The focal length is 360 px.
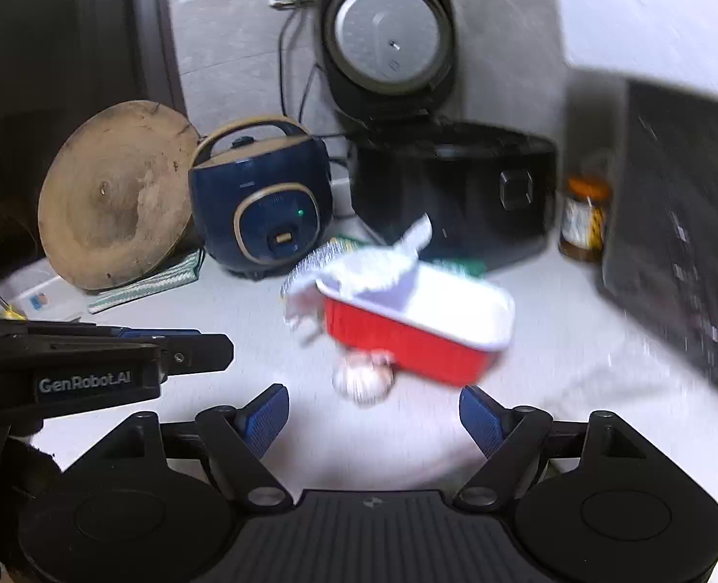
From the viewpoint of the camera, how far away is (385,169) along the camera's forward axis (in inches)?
16.88

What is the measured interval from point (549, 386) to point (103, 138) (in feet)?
2.46

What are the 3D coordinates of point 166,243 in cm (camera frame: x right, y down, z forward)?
(-33.3, -8.4, 55.6)

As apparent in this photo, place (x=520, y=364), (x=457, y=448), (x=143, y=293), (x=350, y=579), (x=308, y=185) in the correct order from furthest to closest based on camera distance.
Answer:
(x=143, y=293), (x=308, y=185), (x=520, y=364), (x=457, y=448), (x=350, y=579)

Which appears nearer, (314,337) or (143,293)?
(314,337)

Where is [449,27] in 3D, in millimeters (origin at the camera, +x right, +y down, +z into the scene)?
(156, -480, 508)

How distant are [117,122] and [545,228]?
70.9 cm

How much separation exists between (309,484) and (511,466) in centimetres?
22.7

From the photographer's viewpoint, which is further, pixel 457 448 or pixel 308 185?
pixel 308 185

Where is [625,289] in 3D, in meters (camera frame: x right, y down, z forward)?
(0.285, -0.005, 0.309)

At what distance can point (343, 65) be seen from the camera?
505 millimetres

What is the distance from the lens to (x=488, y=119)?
2.046ft

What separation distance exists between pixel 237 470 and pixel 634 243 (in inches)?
15.25

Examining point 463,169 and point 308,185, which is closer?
point 463,169

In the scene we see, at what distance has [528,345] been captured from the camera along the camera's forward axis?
0.34 metres

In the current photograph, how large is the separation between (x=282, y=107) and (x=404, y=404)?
544 millimetres

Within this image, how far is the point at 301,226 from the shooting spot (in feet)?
1.54

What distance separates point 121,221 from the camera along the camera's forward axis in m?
0.53

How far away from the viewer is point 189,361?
14.8cm

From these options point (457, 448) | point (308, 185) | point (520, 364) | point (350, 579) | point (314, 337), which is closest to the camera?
point (350, 579)

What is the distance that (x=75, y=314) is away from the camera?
53.9 centimetres

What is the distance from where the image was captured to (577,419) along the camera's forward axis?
0.25 m

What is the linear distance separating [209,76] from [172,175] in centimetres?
19.5
